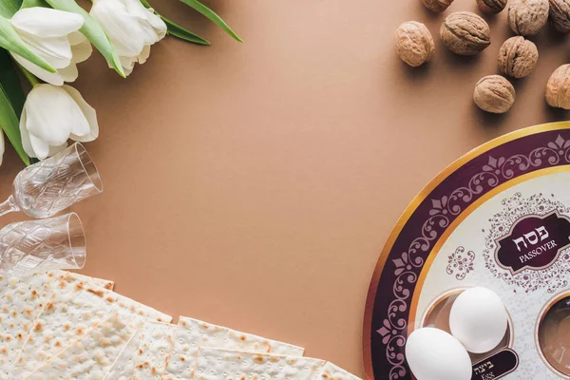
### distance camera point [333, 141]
73.8 cm.

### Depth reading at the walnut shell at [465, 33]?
71.4 cm.

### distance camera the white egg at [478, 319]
67.6 cm.

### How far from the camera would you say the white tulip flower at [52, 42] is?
65.4 cm.

